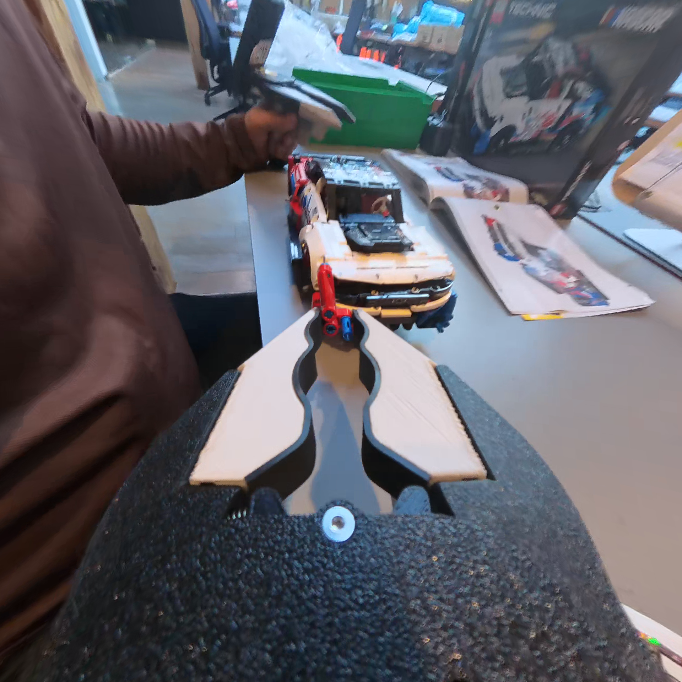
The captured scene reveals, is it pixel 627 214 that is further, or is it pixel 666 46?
pixel 627 214

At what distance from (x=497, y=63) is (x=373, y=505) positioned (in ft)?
2.64

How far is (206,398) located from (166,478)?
0.96 inches

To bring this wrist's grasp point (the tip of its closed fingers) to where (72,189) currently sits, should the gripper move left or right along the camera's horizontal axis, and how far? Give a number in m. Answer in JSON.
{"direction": "left", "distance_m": 0.175}

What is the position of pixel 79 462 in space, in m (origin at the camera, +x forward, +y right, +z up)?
(0.175, -0.160, -0.075)

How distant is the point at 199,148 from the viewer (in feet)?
1.47

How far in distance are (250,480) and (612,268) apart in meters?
0.55

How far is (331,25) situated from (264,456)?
21.669 feet

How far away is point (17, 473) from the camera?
154 mm

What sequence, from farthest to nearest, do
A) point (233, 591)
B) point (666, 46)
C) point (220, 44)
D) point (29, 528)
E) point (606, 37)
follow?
point (220, 44) > point (606, 37) > point (666, 46) > point (29, 528) > point (233, 591)

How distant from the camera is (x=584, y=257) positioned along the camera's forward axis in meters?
0.41

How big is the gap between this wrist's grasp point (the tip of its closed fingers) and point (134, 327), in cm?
16.6

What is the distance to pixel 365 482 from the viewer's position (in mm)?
181

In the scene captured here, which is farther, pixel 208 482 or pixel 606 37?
pixel 606 37

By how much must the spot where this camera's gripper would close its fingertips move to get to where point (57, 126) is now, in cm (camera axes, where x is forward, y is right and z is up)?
(3.0, -18.0, 12.3)

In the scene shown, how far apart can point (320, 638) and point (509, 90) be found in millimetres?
790

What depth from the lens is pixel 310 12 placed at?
13.625ft

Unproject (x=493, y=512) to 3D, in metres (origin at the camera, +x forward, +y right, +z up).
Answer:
(0.057, 0.030, -0.034)

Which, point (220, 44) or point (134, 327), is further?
point (220, 44)

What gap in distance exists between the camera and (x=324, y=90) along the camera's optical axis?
0.55 metres

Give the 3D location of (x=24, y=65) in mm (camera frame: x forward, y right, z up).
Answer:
(162, -180, 156)

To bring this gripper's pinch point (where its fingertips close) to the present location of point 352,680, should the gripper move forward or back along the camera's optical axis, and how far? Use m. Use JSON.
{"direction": "back", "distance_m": 0.116}

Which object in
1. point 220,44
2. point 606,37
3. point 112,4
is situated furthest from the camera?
point 112,4

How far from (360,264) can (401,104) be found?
23.69 inches

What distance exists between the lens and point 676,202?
38.5cm

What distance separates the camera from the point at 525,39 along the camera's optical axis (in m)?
0.50

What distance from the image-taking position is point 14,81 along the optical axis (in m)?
0.16
